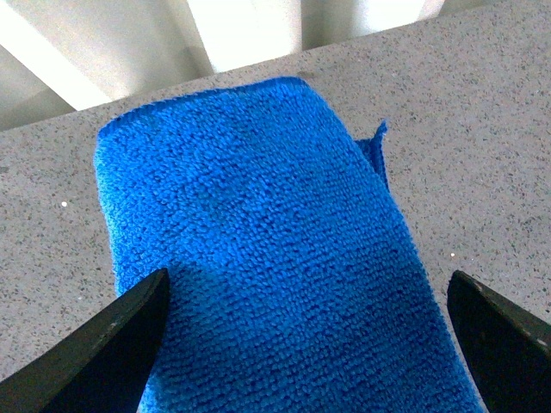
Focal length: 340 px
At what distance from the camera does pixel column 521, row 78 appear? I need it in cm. 28.6 centimeters
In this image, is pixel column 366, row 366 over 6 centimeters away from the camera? yes
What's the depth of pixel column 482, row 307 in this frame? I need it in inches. 3.3 inches
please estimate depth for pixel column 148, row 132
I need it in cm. 11.9 centimeters
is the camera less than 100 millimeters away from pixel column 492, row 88 no
